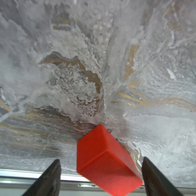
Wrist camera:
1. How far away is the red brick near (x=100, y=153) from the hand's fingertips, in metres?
0.027 metres
